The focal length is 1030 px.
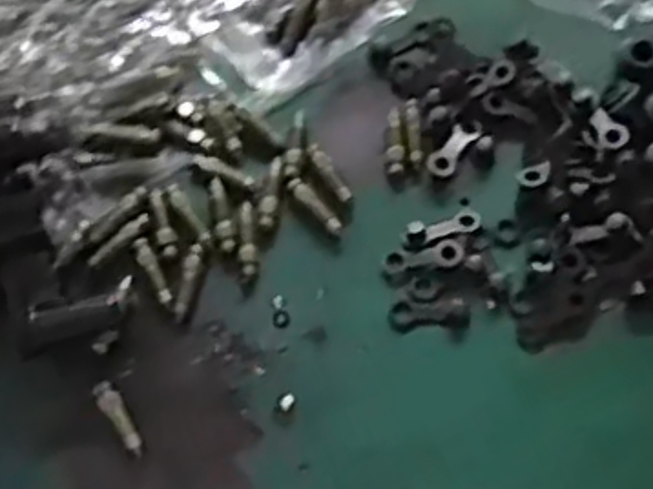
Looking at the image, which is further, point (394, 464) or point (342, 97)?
point (342, 97)

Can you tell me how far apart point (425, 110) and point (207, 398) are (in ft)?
0.453

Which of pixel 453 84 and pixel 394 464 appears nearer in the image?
pixel 394 464

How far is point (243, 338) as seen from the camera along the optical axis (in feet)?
1.242

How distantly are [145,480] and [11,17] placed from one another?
0.185m

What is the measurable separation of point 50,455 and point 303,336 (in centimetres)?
9.8

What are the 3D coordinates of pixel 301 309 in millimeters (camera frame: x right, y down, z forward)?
(-9, 24, 383)

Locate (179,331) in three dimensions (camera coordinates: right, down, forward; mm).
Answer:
(-53, 31, 378)

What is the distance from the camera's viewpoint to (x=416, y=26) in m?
0.416

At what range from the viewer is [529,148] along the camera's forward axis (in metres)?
0.398

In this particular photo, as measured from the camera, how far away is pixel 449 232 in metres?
0.387

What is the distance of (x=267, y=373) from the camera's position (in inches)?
14.77

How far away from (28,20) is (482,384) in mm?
223

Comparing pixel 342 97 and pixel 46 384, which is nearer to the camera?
pixel 46 384

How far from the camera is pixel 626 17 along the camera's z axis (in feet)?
1.374

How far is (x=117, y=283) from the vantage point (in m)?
0.382

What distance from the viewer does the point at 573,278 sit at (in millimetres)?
379

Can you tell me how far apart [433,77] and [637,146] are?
85 mm

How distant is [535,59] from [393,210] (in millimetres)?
89

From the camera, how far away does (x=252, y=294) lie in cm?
38.3

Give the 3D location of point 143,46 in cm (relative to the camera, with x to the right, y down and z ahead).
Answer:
(-7.1, -7.7, 39.9)
